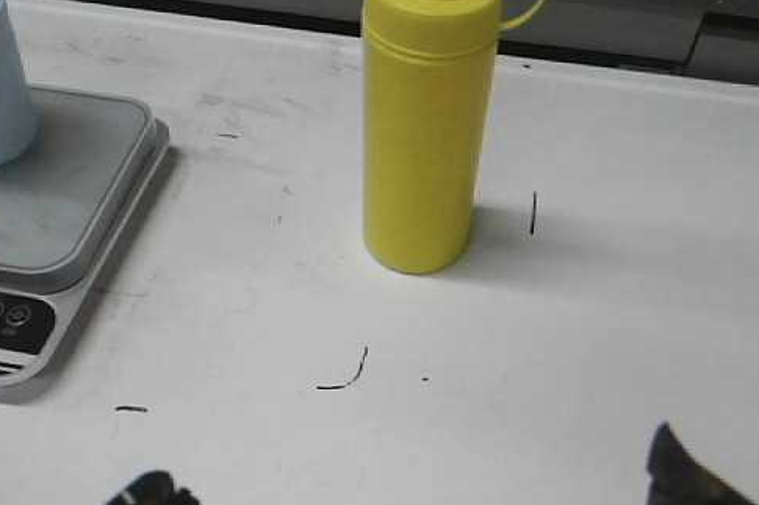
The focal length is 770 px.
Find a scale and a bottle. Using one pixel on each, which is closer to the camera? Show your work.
Scale: at (16, 243), depth ≈ 40.3 cm
Bottle: at (432, 3), depth ≈ 32.4 cm
Depths: 32.4 < 40.3
Answer: bottle
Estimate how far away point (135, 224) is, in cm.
46.4
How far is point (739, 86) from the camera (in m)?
0.574
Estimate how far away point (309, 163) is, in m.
0.506
